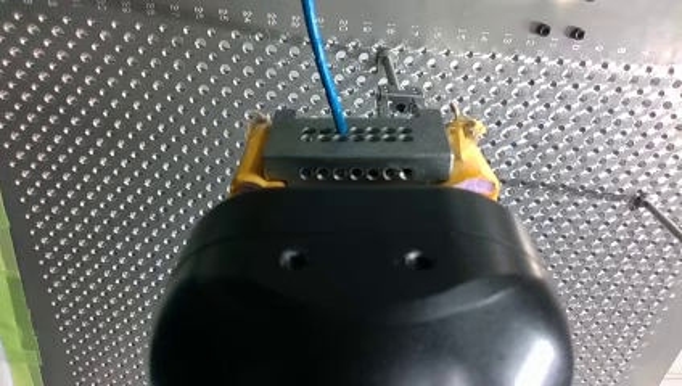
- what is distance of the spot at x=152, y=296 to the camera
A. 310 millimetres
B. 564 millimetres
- B
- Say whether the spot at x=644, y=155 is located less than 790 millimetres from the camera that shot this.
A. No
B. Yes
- B
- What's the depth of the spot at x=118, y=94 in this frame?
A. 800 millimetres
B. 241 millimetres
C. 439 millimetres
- C
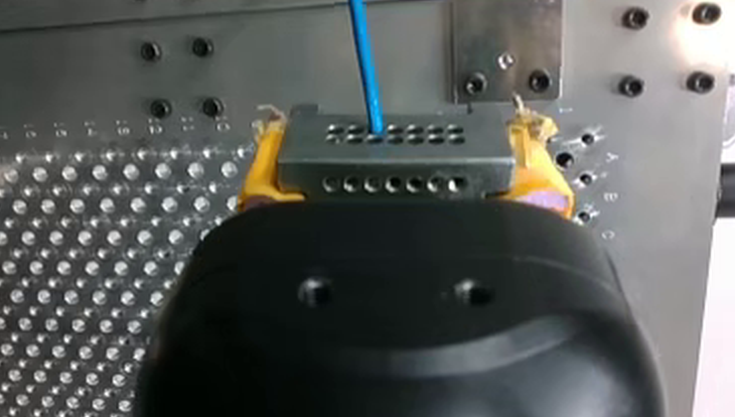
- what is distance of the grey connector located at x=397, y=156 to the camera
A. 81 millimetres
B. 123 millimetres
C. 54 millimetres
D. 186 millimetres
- B
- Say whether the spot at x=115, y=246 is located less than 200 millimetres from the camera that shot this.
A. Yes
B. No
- B
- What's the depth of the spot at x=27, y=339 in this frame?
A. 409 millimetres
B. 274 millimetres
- A
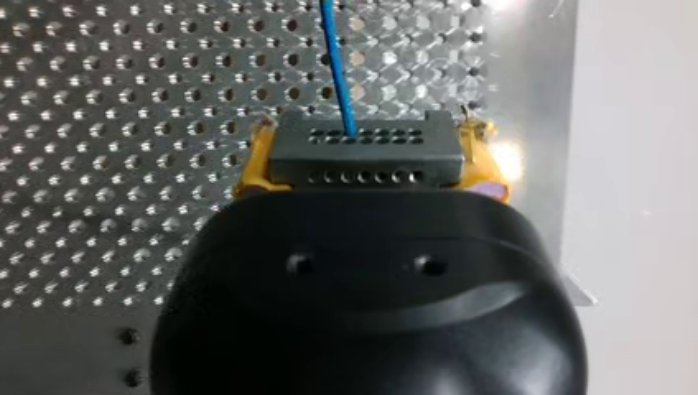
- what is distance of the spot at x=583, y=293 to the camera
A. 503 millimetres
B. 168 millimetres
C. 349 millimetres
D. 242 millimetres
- C
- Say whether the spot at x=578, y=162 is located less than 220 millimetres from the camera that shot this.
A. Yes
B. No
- B
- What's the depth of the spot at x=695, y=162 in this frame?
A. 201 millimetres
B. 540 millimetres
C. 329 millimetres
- C
